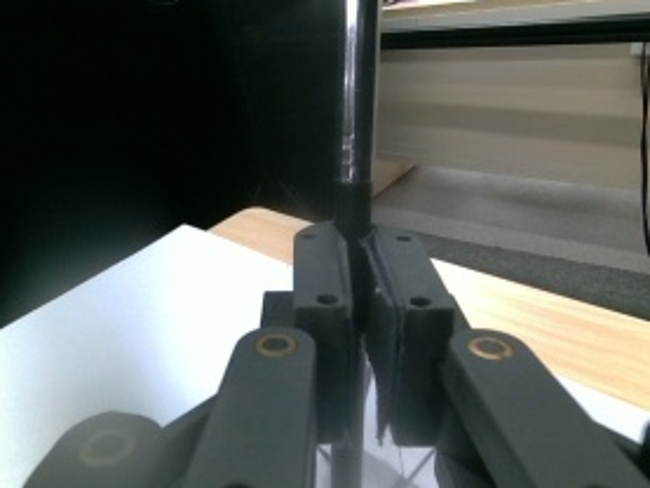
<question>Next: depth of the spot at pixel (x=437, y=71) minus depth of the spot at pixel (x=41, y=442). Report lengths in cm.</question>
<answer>112 centimetres</answer>
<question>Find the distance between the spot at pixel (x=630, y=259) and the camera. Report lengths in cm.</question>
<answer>146 centimetres</answer>
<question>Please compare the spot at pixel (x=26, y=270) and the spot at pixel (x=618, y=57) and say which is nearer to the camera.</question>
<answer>the spot at pixel (x=26, y=270)</answer>
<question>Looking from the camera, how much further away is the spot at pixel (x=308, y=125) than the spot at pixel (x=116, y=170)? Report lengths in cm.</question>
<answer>21 centimetres</answer>
